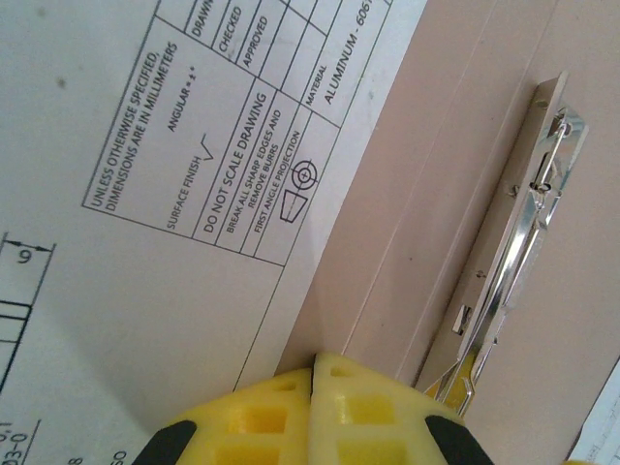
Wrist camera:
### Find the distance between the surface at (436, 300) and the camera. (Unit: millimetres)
That's 108 millimetres.

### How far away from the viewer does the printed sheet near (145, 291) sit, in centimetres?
The depth is 6.2 centimetres.

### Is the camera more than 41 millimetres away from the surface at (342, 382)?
yes

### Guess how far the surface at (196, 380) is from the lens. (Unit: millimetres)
It's roughly 73 millimetres from the lens.

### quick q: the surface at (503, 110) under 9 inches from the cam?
yes

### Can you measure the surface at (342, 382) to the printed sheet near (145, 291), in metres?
I'd say 0.041 metres.

